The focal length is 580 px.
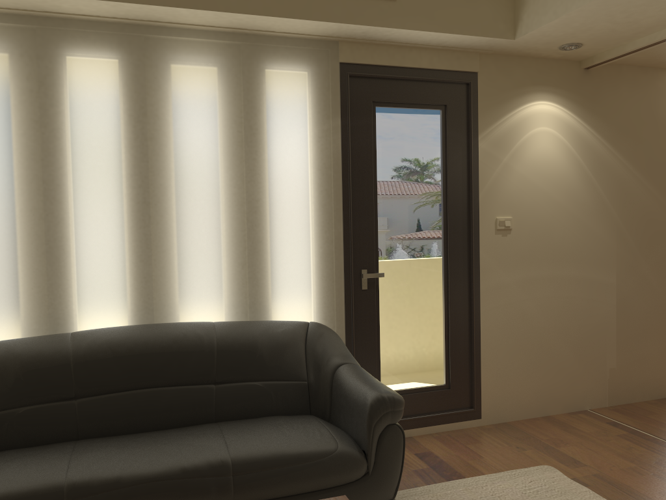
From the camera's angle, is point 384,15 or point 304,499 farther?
point 384,15

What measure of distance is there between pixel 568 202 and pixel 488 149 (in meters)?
0.78

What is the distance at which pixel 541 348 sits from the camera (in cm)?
421

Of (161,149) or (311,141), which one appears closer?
(161,149)

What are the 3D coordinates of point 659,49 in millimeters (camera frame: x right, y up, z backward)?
(2252, 1383, -3975)

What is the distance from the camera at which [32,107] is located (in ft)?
10.1

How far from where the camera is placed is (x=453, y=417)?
4.00 metres

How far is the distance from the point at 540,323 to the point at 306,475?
7.80 ft

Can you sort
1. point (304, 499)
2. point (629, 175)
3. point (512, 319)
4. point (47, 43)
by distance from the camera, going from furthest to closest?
point (629, 175)
point (512, 319)
point (47, 43)
point (304, 499)

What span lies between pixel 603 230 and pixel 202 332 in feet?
10.1

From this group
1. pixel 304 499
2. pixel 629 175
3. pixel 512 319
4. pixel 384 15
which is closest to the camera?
pixel 304 499

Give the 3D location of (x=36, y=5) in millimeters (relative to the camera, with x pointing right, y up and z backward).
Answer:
(-1523, 1256, -2965)

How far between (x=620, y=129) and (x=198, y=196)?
3.20 meters

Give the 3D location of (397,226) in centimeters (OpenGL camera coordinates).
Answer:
(43, 16, -388)

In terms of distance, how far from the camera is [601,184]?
4.34 meters

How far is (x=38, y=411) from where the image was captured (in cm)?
275

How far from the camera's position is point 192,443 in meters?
2.60

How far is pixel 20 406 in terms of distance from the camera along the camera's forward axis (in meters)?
2.73

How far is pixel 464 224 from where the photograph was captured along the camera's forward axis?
4002 millimetres

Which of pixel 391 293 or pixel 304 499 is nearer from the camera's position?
pixel 304 499

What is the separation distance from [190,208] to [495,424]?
258cm

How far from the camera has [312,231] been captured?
361 centimetres

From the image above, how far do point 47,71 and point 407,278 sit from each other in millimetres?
2482
